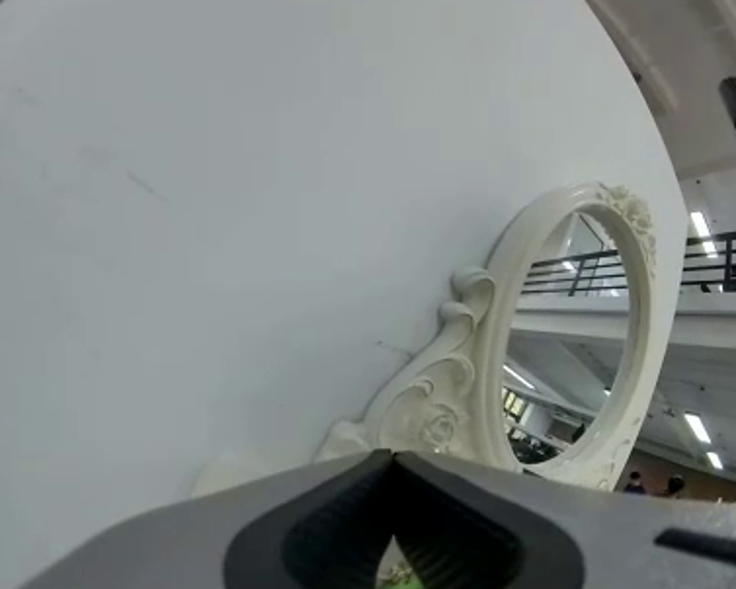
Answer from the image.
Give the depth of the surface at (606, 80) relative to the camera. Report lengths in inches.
25.2 in
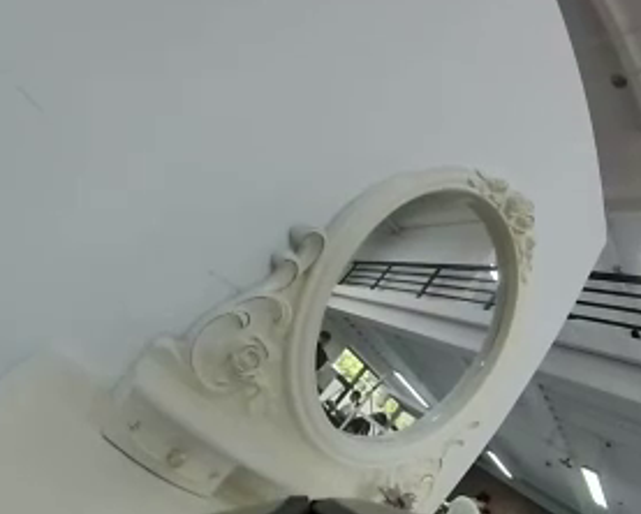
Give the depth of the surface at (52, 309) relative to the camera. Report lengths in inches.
17.2 in
